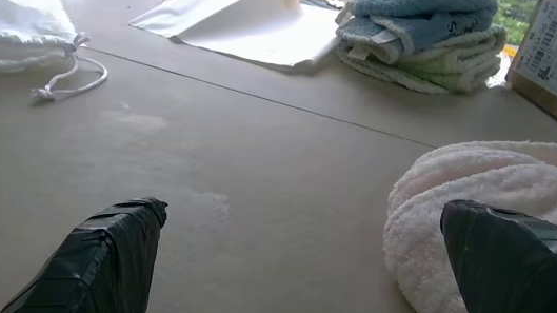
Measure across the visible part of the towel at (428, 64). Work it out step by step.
Real span ≈ 14.6 cm
Endpoints: (361, 71), (499, 57)
Span in pixels = √((499 - 361)² + (71 - 57)²) = 139 px
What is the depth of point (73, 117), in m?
0.292
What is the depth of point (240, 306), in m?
0.171
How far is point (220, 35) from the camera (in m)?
0.474
